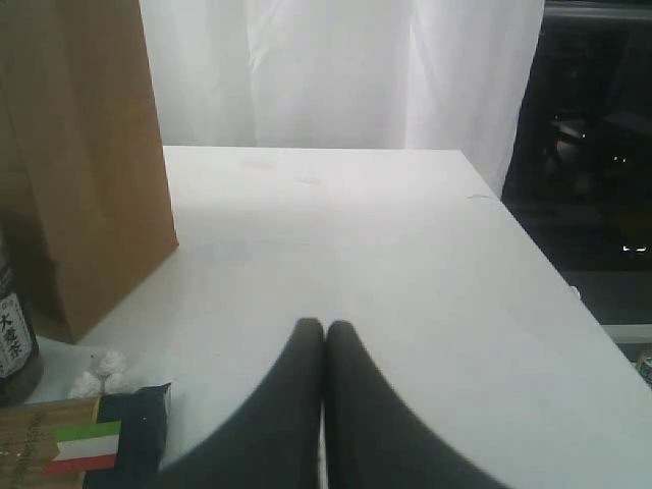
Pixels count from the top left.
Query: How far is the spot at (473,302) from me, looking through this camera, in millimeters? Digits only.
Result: 423
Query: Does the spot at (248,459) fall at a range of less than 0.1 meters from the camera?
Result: Yes
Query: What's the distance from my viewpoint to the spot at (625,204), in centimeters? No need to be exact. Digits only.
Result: 179
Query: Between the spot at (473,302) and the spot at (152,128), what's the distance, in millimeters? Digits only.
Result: 304
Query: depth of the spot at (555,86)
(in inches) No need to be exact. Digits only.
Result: 61
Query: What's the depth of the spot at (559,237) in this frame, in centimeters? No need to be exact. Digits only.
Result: 170
